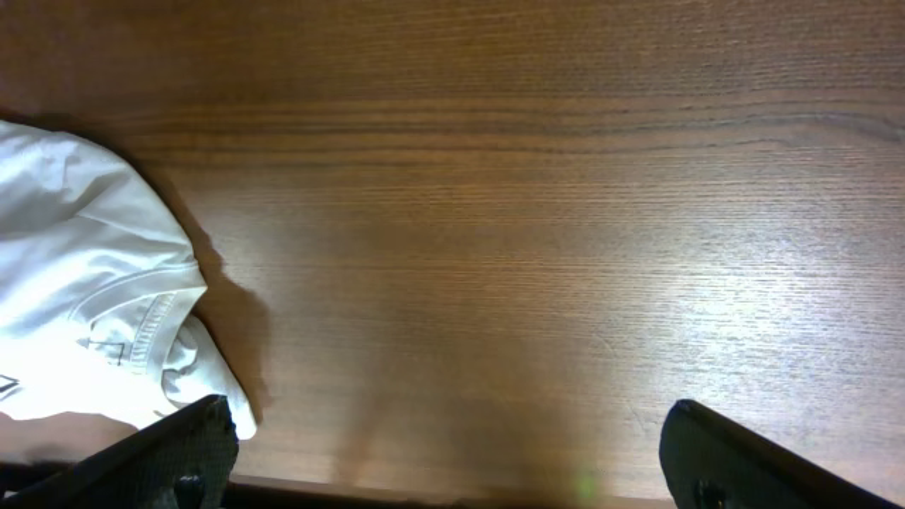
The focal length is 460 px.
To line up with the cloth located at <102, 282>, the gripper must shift left.
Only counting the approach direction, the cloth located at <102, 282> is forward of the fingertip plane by 7.5 in.
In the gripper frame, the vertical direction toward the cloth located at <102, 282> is down.
